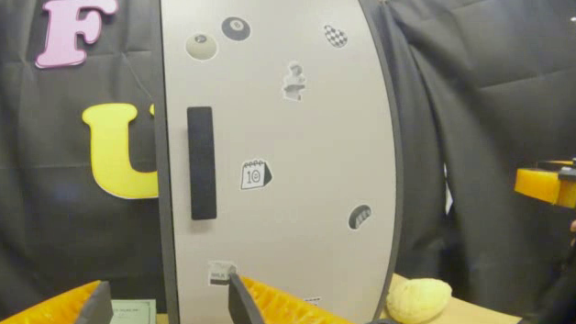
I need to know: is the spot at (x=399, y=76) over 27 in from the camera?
yes

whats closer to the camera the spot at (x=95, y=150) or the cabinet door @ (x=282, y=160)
cabinet door @ (x=282, y=160)

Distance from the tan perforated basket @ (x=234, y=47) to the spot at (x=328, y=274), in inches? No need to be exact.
tan perforated basket not visible

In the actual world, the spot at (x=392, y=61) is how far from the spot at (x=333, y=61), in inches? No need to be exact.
36

